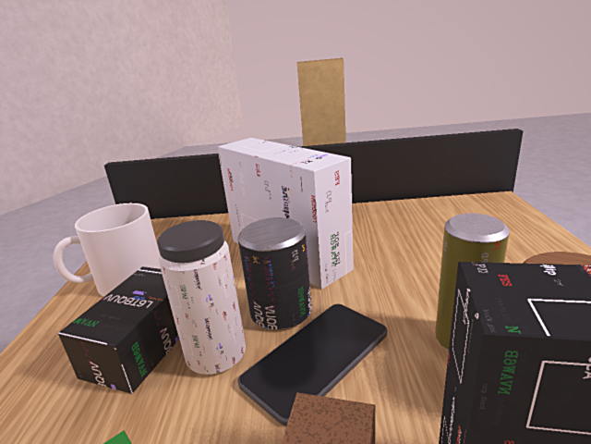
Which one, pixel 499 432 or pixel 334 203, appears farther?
pixel 334 203

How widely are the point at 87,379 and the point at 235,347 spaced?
15.4cm

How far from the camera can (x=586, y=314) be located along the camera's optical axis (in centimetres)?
18.2

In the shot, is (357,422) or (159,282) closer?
(357,422)

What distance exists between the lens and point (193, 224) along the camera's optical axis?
14.63 inches

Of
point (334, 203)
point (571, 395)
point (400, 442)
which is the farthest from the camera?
point (334, 203)

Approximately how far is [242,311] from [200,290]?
0.146 metres

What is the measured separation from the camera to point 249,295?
0.438m

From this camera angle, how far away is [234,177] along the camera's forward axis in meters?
0.577

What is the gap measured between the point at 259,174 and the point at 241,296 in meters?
0.162

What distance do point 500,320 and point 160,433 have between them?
29.5cm

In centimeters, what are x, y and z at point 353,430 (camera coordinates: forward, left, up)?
(24.9, -3.7, -13.2)

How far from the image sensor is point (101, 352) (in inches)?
14.37

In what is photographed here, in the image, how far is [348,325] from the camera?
16.93 inches

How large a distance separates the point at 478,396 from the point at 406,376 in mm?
187

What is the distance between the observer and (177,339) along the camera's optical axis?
17.34 inches

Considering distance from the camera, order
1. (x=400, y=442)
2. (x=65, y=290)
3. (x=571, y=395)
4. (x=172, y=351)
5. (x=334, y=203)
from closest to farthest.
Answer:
(x=571, y=395)
(x=400, y=442)
(x=172, y=351)
(x=334, y=203)
(x=65, y=290)

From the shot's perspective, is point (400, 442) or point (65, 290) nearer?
point (400, 442)

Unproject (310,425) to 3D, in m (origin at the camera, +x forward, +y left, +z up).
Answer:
(0.255, -0.010, -0.132)

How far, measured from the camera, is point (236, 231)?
2.067ft

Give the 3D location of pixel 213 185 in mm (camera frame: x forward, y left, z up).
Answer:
(753, 157, 70)

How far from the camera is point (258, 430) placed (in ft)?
1.090

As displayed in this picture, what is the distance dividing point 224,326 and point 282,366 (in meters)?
0.069
